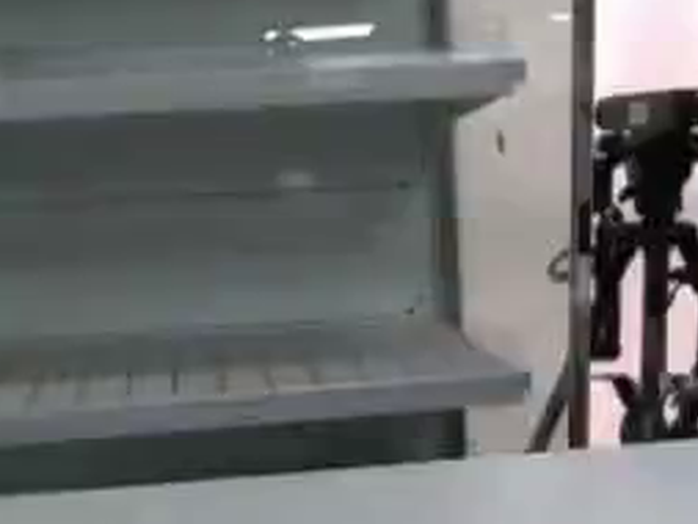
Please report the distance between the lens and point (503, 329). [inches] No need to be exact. 48
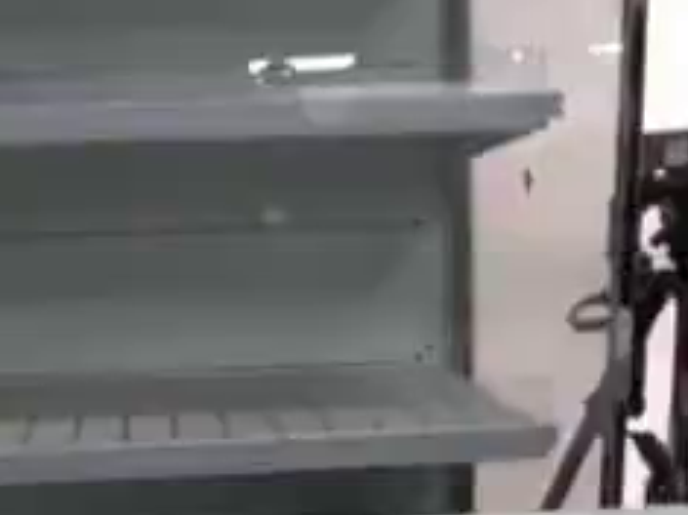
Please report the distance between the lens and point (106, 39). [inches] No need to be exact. 54
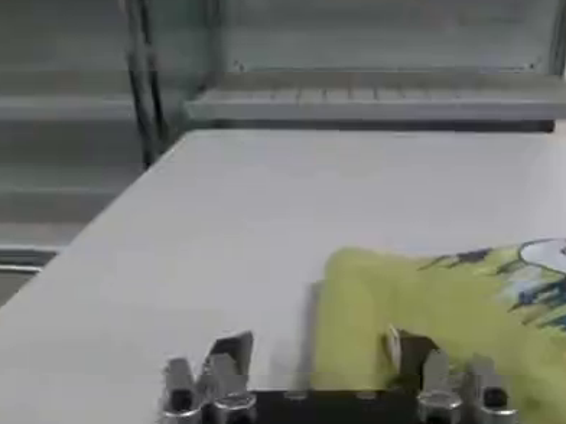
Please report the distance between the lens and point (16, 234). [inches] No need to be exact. 51
